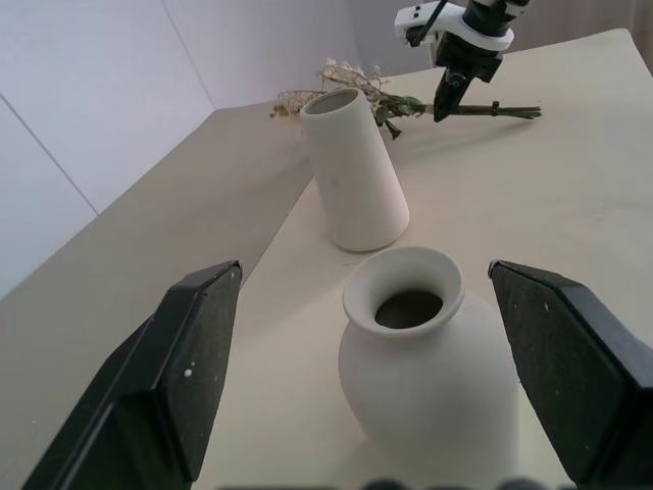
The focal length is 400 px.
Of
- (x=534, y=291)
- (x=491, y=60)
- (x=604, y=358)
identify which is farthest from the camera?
(x=491, y=60)

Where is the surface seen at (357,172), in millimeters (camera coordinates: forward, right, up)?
(344, 27, 65)

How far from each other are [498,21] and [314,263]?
29.8cm

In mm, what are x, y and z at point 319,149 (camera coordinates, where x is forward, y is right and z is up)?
(339, -5, 83)

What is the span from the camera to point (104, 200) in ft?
2.31

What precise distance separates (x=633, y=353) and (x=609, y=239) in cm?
30.1

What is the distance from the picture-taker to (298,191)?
0.53 metres

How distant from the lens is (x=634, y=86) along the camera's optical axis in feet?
1.51

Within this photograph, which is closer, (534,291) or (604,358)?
(604,358)

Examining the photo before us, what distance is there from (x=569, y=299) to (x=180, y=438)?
72 mm

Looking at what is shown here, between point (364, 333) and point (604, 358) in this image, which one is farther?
point (364, 333)

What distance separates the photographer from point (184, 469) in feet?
0.22

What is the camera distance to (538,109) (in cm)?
47.0

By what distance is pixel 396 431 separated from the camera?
165 millimetres

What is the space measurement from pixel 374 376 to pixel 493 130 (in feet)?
1.38

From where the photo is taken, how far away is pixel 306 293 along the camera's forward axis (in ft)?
1.23

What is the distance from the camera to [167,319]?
0.230 ft

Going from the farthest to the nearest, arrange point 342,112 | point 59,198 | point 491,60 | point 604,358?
point 59,198, point 491,60, point 342,112, point 604,358

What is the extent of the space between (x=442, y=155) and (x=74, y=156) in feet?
1.92

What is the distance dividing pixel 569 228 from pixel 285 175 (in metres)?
0.37

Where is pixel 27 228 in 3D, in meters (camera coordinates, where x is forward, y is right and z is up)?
(0.592, -0.447, 0.029)

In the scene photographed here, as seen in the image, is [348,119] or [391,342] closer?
[391,342]

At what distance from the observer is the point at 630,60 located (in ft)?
1.67
